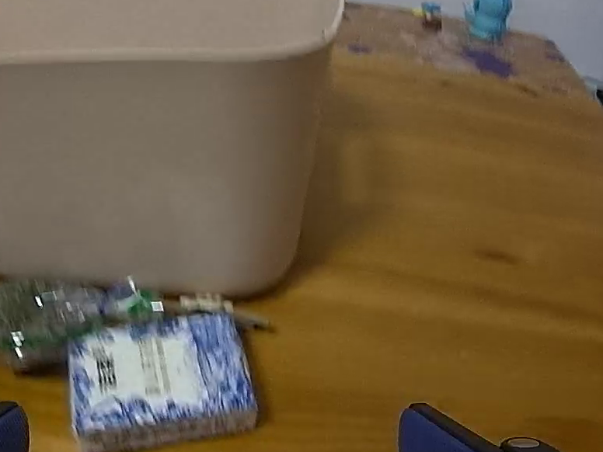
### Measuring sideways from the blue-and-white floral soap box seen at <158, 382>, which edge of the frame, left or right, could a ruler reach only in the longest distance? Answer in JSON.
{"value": "right"}

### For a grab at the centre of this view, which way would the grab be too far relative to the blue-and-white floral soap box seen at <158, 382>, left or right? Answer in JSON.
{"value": "right"}

